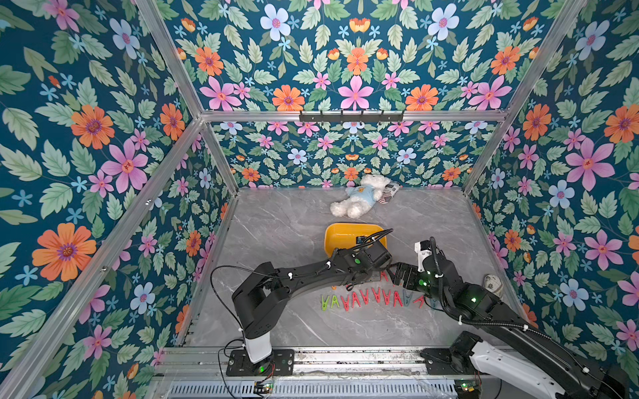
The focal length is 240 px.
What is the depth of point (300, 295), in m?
0.507
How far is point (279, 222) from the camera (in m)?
1.100
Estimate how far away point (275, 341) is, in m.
0.791
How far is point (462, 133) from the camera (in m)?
1.032
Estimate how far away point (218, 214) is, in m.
1.133
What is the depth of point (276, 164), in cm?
114.5
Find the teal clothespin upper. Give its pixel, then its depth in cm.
(407, 299), 86.9 cm
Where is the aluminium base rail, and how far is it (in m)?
(333, 361), 0.764 m
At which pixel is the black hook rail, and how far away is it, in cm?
(320, 117), 93.7 cm
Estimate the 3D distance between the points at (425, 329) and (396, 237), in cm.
36.5
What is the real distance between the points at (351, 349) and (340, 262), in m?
0.369
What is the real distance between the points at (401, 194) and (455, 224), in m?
0.278
